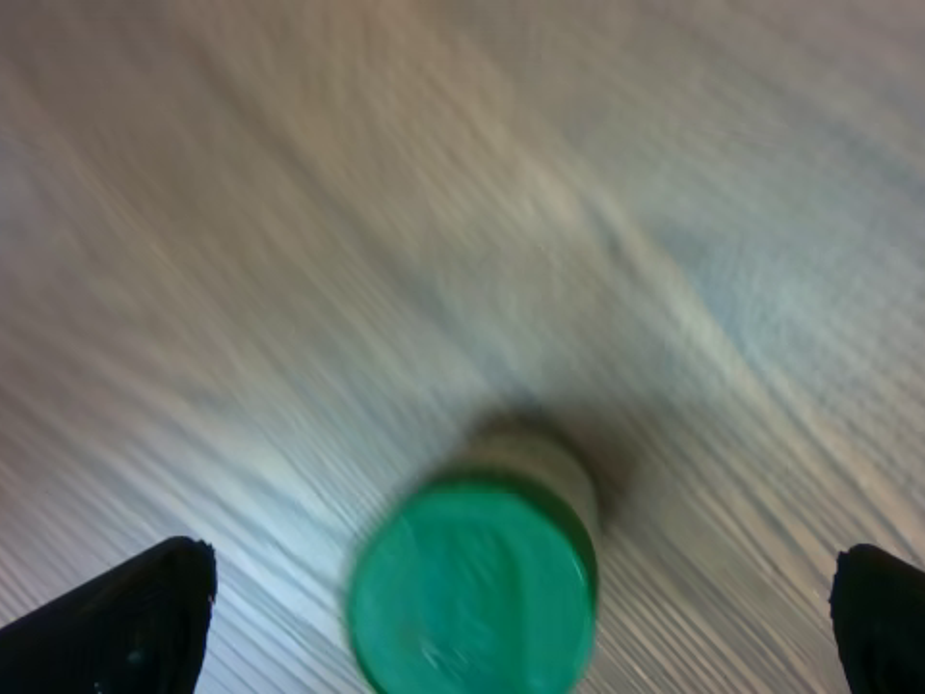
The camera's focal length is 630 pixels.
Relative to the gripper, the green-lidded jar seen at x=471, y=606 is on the left.
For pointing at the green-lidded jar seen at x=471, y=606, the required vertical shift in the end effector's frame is down.
